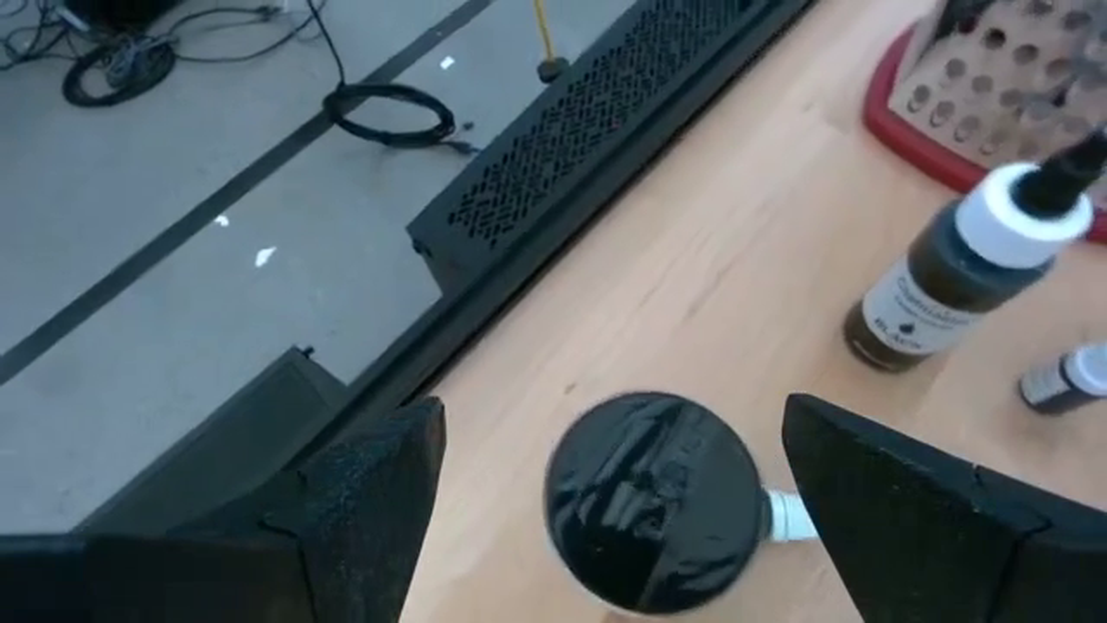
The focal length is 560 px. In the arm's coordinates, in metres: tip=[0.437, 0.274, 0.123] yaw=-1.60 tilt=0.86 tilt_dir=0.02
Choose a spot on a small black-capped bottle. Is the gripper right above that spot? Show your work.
Small black-capped bottle: pixel (654, 502)
Going straight down, the gripper lands at: (608, 433)
Gap right in the picture ~ 0.008 m
Gap up in the picture ~ -0.014 m
Picture right, in the arm's axes = (cos(yaw), sin(yaw)) = (cos(-1.60), sin(-1.60)) = (-0.029, -1.000)
Picture up, in the arm's axes = (-sin(yaw), cos(yaw)) = (1.000, -0.029)
Move = gap right * picture right + gap up * picture up = 0.008 * (-0.029, -1.000) + (-0.014) * (1.000, -0.029) = (-0.014, -0.008) m
Target = tip + move = (0.437, 0.274) + (-0.014, -0.008) = (0.423, 0.266) m
Distance to move = sqrt((-0.014)**2 + (-0.008)**2) = 0.016 m
Lined up (within 0.02 m)? 0.016 < 0.02, so yes
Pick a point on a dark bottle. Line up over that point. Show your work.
Dark bottle: pixel (969, 260)
Going straight down, the gripper lands at: (608, 433)
Gap right in the picture ~ 0.112 m
Gap up in the picture ~ 0.060 m
Picture right, in the arm's axes = (cos(yaw), sin(yaw)) = (cos(-1.60), sin(-1.60)) = (-0.029, -1.000)
Picture up, in the arm's axes = (-sin(yaw), cos(yaw)) = (1.000, -0.029)
Move = gap right * picture right + gap up * picture up = 0.112 * (-0.029, -1.000) + 0.060 * (1.000, -0.029) = (0.057, -0.114) m
Target = tip + move = (0.437, 0.274) + (0.057, -0.114) = (0.494, 0.160) m
Distance to move = sqrt(0.057**2 + (-0.114)**2) = 0.127 m
Lined up before the move (within 0.02 m)? 0.127 >= 0.02, so no
